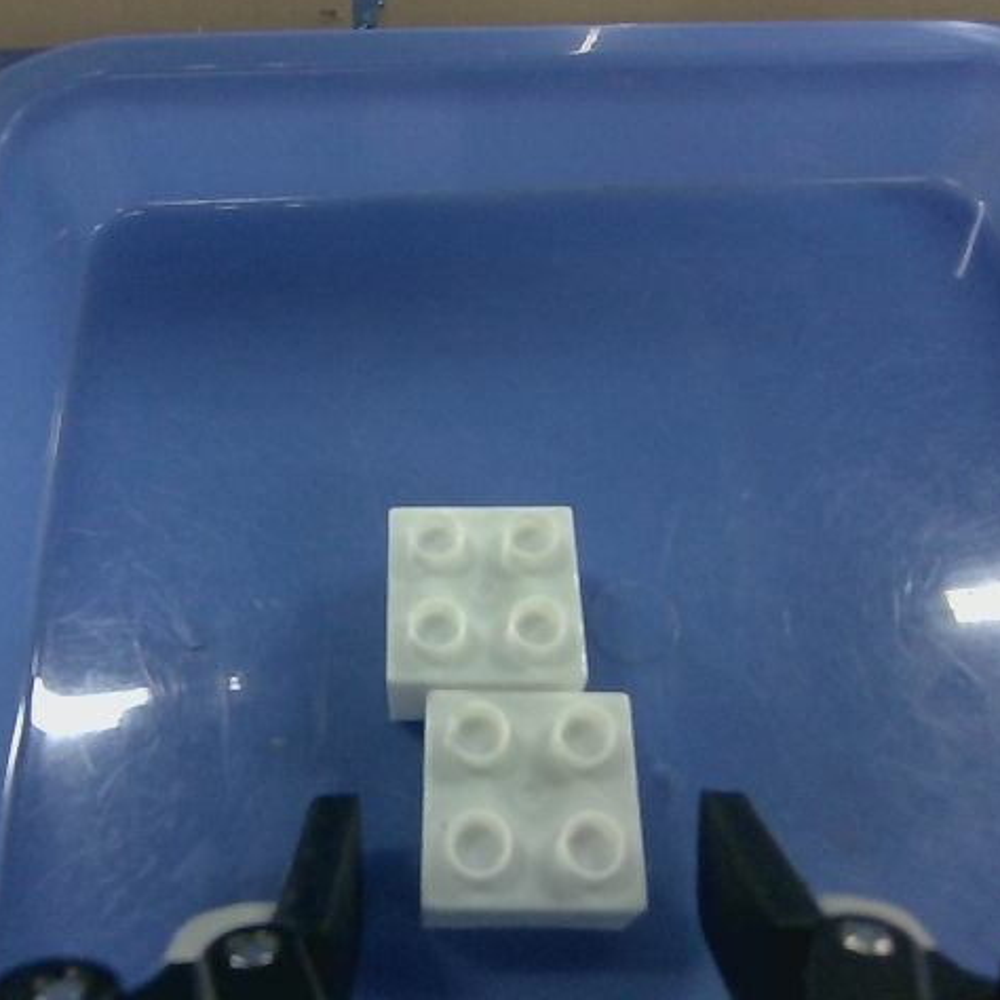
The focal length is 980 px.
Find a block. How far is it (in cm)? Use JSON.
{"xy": [532, 832], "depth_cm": 13.9}
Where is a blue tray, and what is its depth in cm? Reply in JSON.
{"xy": [758, 294], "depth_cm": 22.4}
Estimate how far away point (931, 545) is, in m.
0.19
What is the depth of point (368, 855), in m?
0.16
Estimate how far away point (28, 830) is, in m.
0.16
